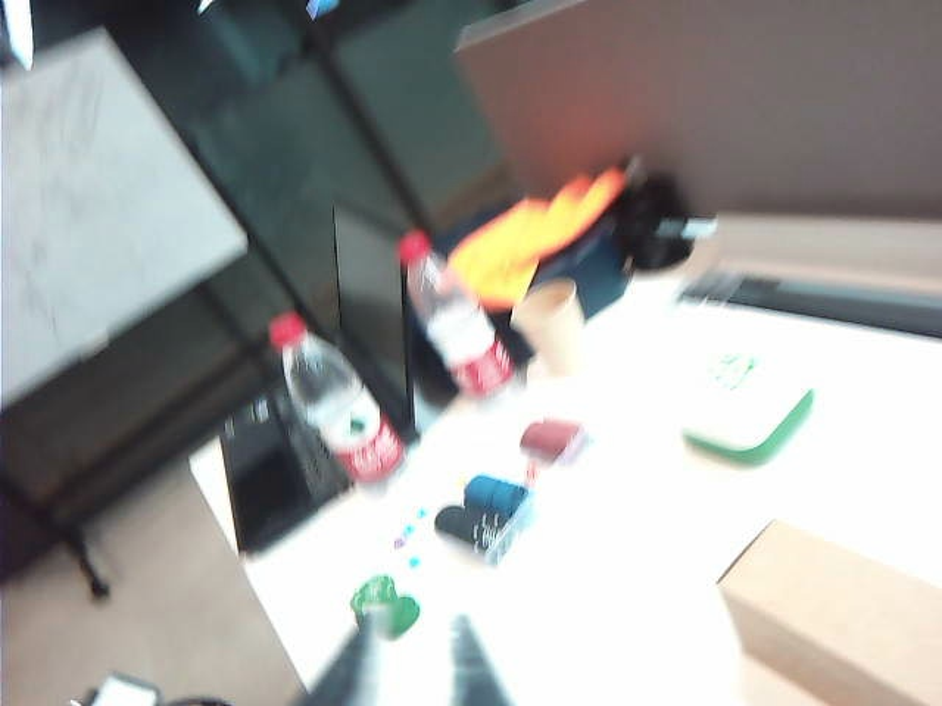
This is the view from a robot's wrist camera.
How far would the fingers have to move in a straight line to touch the box @ x=842, y=624 (inches)? 13 inches
